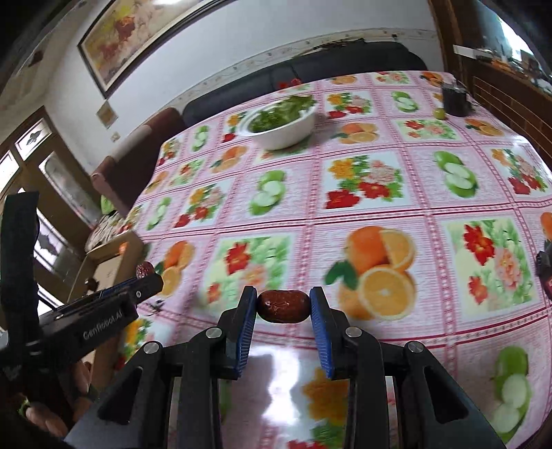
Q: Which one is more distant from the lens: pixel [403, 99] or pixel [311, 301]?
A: pixel [403, 99]
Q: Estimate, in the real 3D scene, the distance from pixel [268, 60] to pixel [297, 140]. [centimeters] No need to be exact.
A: 145 cm
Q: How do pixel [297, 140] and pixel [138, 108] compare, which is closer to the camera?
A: pixel [297, 140]
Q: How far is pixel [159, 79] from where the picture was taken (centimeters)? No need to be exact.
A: 127 cm
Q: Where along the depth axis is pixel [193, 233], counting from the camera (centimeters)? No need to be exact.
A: 28 cm
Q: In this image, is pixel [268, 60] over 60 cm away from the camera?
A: yes
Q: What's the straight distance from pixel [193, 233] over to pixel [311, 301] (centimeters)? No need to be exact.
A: 23 cm
